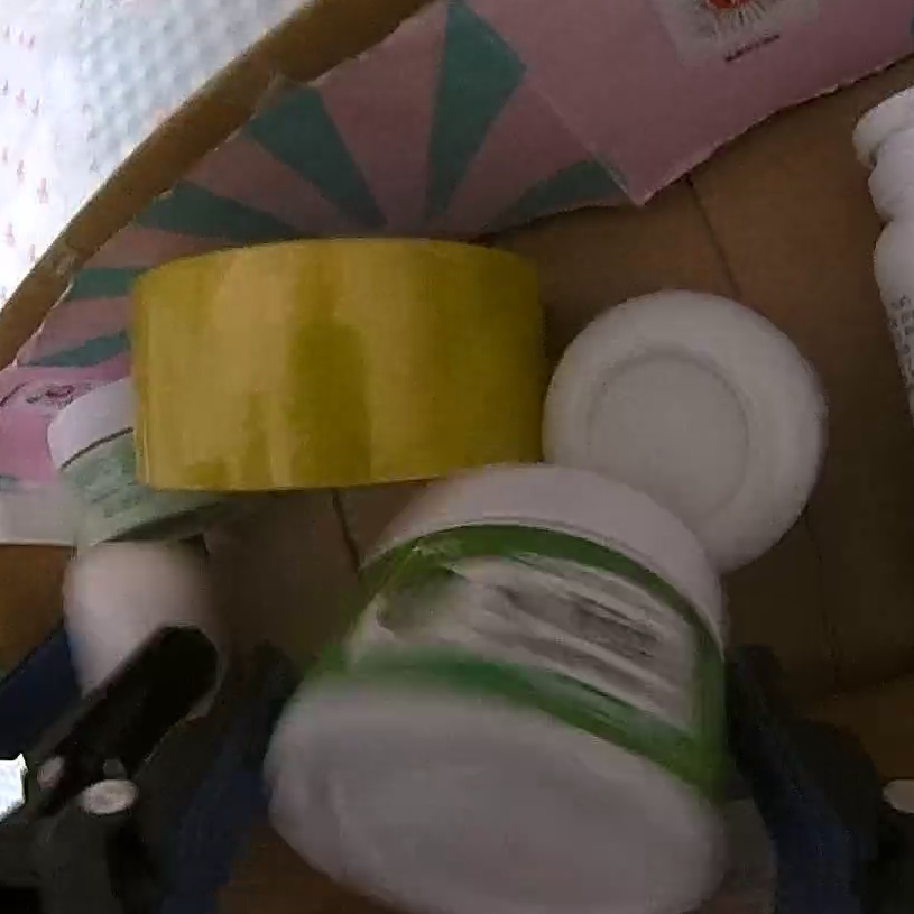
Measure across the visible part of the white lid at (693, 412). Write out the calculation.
Real span ≈ 5.0 cm
Opposite edges: (576, 337), (812, 489)
Span in pixels = √((812 - 576)² + (489 - 337)²) = 281 px
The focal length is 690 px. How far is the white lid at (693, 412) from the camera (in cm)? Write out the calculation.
Distance = focal length · real span / span in pixels = 690 · 5.0 / 281 = 12.3 cm
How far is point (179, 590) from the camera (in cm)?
16.7
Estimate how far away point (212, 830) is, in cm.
7.4
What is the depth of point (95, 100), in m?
0.254
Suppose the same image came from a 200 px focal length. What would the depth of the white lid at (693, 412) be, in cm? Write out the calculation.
Distance = focal length · real span / span in pixels = 200 · 5.0 / 281 = 3.6 cm
